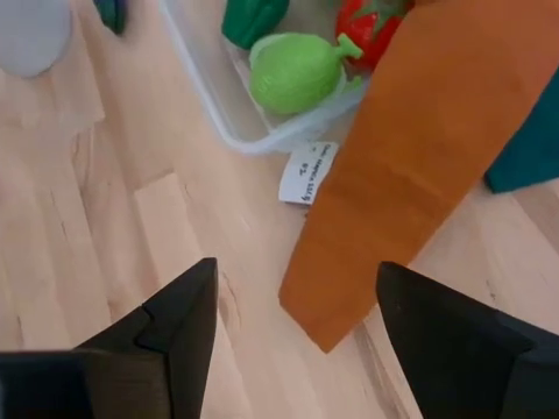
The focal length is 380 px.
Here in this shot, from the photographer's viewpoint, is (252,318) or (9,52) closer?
(252,318)

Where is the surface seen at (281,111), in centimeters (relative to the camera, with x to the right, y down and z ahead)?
(0.1, -6.8, 26.1)

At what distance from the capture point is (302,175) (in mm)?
267

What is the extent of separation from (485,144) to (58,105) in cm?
35.7

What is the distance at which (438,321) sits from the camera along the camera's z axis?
0.262 ft

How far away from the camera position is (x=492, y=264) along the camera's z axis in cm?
24.1

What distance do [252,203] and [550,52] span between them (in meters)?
0.19

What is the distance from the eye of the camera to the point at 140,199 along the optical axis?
31.0cm

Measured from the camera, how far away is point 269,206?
0.28 m

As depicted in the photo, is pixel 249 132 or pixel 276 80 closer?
pixel 276 80

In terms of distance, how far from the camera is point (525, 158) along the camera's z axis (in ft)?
0.80

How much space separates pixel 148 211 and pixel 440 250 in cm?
22.1

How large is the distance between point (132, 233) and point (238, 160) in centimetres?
10.8

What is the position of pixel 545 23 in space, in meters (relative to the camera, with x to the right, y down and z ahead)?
(0.128, -0.090, 0.190)

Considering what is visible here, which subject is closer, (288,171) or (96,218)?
(288,171)

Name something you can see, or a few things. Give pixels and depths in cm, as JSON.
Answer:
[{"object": "long orange cloth", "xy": [434, 151], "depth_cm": 20.4}, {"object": "white label", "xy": [310, 172], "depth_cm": 26.5}]

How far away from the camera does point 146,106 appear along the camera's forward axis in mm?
324

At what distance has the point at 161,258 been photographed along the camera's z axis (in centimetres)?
29.7
